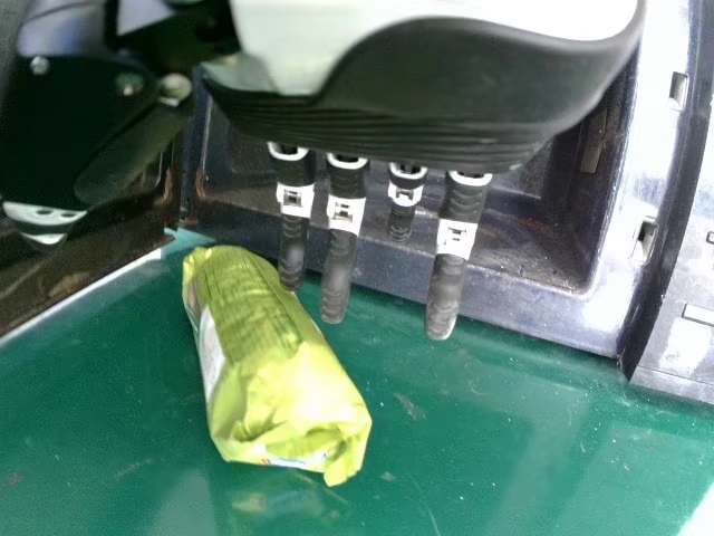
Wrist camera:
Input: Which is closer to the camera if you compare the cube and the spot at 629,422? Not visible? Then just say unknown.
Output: unknown
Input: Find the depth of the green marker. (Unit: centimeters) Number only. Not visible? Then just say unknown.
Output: unknown
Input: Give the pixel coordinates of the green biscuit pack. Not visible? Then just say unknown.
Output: 269,357
